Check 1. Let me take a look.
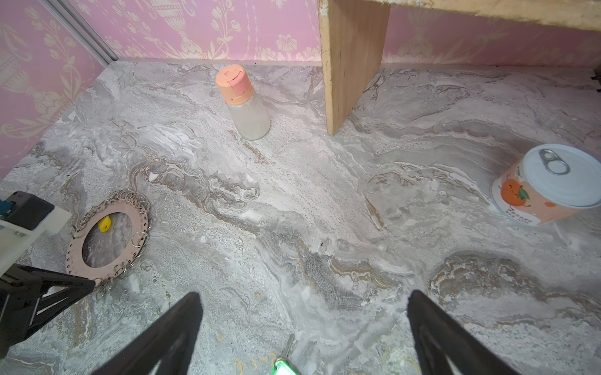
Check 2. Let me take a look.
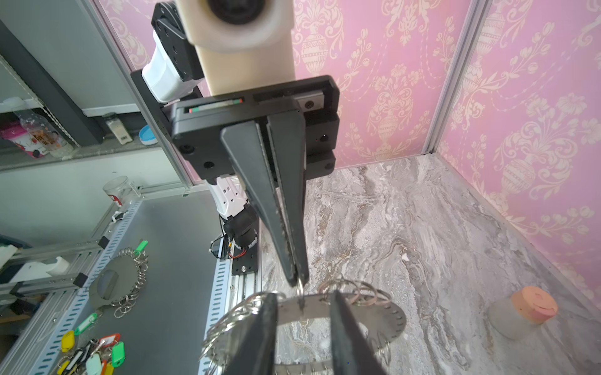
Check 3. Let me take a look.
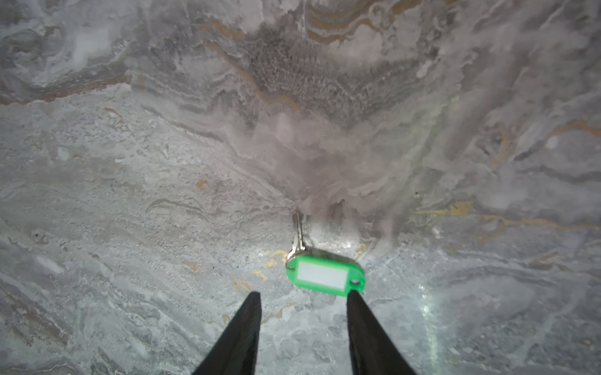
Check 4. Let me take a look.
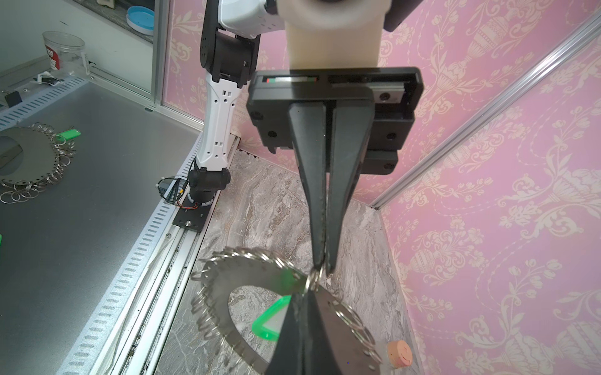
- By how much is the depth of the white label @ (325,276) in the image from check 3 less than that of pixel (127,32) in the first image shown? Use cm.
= 45.6
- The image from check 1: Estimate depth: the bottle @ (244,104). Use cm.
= 33.9
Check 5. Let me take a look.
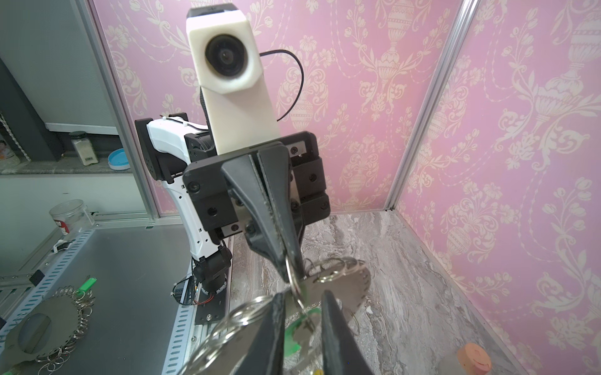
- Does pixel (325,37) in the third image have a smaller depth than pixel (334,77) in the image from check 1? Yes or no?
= yes
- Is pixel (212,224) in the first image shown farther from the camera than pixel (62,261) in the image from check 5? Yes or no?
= no
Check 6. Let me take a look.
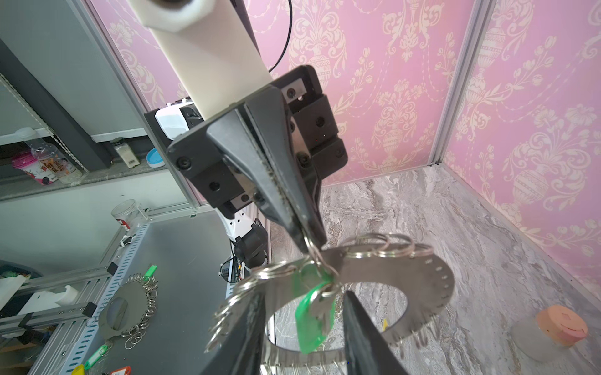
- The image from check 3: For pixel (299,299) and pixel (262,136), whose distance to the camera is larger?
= pixel (299,299)
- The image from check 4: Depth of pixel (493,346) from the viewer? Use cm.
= 53.9
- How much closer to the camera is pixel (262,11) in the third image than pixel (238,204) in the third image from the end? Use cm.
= 55.3
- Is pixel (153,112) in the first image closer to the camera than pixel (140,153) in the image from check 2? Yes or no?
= yes
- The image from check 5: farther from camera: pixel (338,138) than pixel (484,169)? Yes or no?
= yes
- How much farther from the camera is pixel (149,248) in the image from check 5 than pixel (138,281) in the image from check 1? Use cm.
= 37.5
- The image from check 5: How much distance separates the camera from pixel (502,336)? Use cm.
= 58.4
